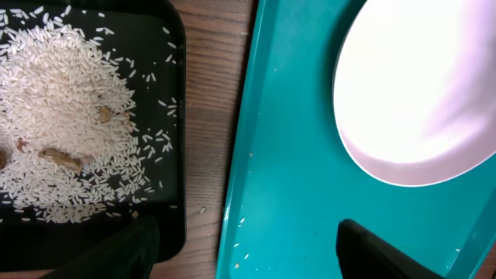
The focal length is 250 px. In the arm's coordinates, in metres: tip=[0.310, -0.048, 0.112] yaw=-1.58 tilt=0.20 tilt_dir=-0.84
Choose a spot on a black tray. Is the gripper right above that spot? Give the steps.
Black tray: pixel (42, 244)
Where the gripper would land: (226, 134)
Offset right in the picture: about -0.148 m
Offset up in the picture: about -0.079 m
Picture right, in the arm's axes = (cos(yaw), sin(yaw)) = (cos(-1.58), sin(-1.58)) = (-0.009, -1.000)
Picture up, in the arm's axes = (-sin(yaw), cos(yaw)) = (1.000, -0.009)
Move = offset right * picture right + offset up * picture up = -0.148 * (-0.009, -1.000) + (-0.079) * (1.000, -0.009) = (-0.078, 0.149) m
Target = tip + move = (0.310, -0.048) + (-0.078, 0.149) = (0.232, 0.101) m
Distance to move = sqrt((-0.078)^2 + 0.149^2) = 0.168 m
Lined up (within 0.02 m)? 0.168 >= 0.02, so no
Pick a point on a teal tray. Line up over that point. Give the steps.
Teal tray: pixel (300, 187)
Where the gripper would land: (226, 134)
Offset right in the picture: about 0.066 m
Offset up in the picture: about -0.051 m
Picture right, in the arm's axes = (cos(yaw), sin(yaw)) = (cos(-1.58), sin(-1.58)) = (-0.009, -1.000)
Picture up, in the arm's axes = (-sin(yaw), cos(yaw)) = (1.000, -0.009)
Move = offset right * picture right + offset up * picture up = 0.066 * (-0.009, -1.000) + (-0.051) * (1.000, -0.009) = (-0.052, -0.066) m
Target = tip + move = (0.310, -0.048) + (-0.052, -0.066) = (0.258, -0.114) m
Distance to move = sqrt((-0.052)^2 + (-0.066)^2) = 0.084 m
Lined up to begin with (within 0.02 m)? 0.084 >= 0.02, so no
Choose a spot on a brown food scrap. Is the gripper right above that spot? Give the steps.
Brown food scrap: pixel (49, 153)
Where the gripper would land: (226, 134)
Offset right in the picture: about -0.133 m
Offset up in the picture: about -0.007 m
Picture right, in the arm's axes = (cos(yaw), sin(yaw)) = (cos(-1.58), sin(-1.58)) = (-0.009, -1.000)
Picture up, in the arm's axes = (-sin(yaw), cos(yaw)) = (1.000, -0.009)
Move = offset right * picture right + offset up * picture up = -0.133 * (-0.009, -1.000) + (-0.007) * (1.000, -0.009) = (-0.006, 0.133) m
Target = tip + move = (0.310, -0.048) + (-0.006, 0.133) = (0.304, 0.085) m
Distance to move = sqrt((-0.006)^2 + 0.133^2) = 0.133 m
Lined up (within 0.02 m)? 0.133 >= 0.02, so no
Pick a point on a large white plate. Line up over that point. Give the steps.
Large white plate: pixel (415, 77)
Where the gripper would land: (226, 134)
Offset right in the picture: about 0.156 m
Offset up in the picture: about 0.046 m
Picture right, in the arm's axes = (cos(yaw), sin(yaw)) = (cos(-1.58), sin(-1.58)) = (-0.009, -1.000)
Picture up, in the arm's axes = (-sin(yaw), cos(yaw)) = (1.000, -0.009)
Move = offset right * picture right + offset up * picture up = 0.156 * (-0.009, -1.000) + 0.046 * (1.000, -0.009) = (0.045, -0.156) m
Target = tip + move = (0.310, -0.048) + (0.045, -0.156) = (0.355, -0.204) m
Distance to move = sqrt(0.045^2 + (-0.156)^2) = 0.162 m
Lined up to begin with (within 0.02 m)? 0.162 >= 0.02, so no
